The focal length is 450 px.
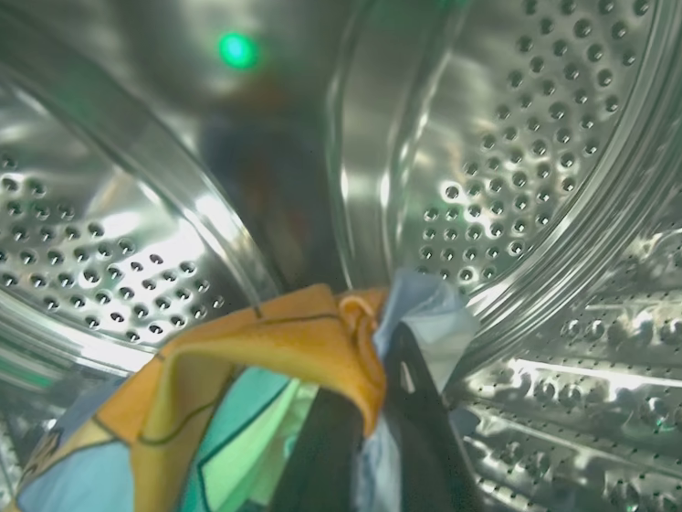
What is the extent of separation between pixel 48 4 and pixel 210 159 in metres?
0.102

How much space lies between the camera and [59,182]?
0.912 ft

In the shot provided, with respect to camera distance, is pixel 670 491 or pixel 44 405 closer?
pixel 670 491

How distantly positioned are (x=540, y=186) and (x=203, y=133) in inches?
8.21

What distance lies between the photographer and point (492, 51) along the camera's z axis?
24.1cm

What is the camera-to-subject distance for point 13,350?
31.7cm

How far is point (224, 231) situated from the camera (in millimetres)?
289

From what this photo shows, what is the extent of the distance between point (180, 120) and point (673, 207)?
28.5 cm

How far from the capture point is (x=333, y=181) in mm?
270

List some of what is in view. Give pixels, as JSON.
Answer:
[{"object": "clothes", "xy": [234, 394]}]

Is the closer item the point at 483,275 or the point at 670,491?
the point at 670,491

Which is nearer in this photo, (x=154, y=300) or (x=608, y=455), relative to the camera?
(x=608, y=455)

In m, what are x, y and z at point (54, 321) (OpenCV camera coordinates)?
(-0.194, 0.044, 0.321)

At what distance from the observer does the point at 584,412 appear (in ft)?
0.788

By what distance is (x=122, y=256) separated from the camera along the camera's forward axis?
0.994 feet

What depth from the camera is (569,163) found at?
272mm

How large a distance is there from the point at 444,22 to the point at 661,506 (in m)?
0.258

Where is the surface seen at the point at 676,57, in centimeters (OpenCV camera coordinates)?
(19.0, -11.4, 23.3)
